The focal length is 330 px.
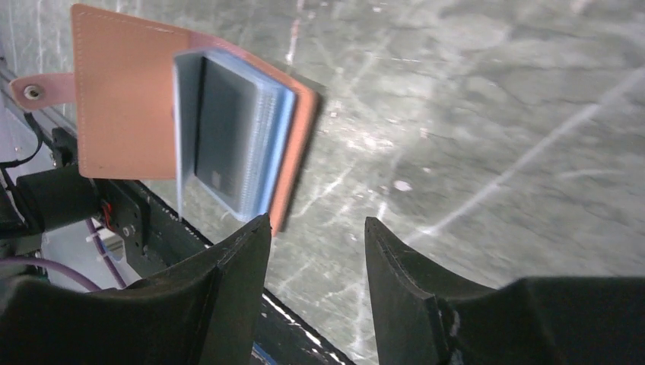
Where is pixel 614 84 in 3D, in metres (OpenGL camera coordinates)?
(0.095, 0.032, -0.108)

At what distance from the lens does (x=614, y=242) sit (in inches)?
4.75

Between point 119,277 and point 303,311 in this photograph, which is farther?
point 119,277

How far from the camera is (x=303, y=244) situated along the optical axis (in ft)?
0.712

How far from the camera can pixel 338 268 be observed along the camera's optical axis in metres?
0.205

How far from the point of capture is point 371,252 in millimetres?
117

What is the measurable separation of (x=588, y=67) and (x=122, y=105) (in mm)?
236

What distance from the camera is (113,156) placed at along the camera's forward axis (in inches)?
8.46

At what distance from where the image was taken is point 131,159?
220 mm

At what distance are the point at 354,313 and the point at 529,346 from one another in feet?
0.621

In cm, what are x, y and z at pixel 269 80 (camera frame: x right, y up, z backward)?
(-3.2, 5.4, -18.0)

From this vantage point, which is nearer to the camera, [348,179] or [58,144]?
[348,179]

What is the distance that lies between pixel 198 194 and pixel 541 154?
0.796ft

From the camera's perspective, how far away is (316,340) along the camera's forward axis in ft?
0.780

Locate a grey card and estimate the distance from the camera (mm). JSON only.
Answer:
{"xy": [221, 129], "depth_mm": 205}

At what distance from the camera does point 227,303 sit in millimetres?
87

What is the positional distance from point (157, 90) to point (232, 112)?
0.055m

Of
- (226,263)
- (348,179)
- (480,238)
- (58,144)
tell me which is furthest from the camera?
(58,144)
